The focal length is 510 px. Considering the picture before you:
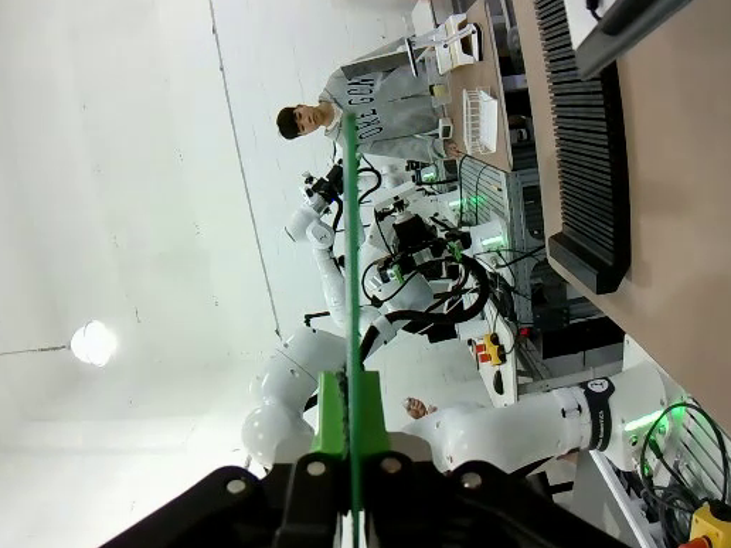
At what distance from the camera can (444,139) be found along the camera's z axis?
2683mm

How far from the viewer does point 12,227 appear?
4.679m

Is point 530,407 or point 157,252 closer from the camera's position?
point 530,407

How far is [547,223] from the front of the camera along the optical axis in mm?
861

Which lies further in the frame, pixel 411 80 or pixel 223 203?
pixel 223 203

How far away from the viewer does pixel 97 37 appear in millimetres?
4397

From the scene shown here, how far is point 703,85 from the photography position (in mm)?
345

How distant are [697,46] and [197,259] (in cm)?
546.6

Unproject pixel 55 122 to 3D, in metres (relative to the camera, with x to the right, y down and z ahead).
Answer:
(-3.334, -1.635, 4.617)

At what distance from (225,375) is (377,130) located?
3.653m

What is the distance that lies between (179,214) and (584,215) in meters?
5.114

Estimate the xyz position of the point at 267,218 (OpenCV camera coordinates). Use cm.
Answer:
(-104.2, -58.6, 530.2)

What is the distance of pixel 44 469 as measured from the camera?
3935 millimetres

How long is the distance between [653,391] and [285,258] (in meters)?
4.928

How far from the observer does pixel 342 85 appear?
8.934 feet

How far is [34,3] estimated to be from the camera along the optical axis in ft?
13.536

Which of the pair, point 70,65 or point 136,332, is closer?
point 70,65

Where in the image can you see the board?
(349, 265)
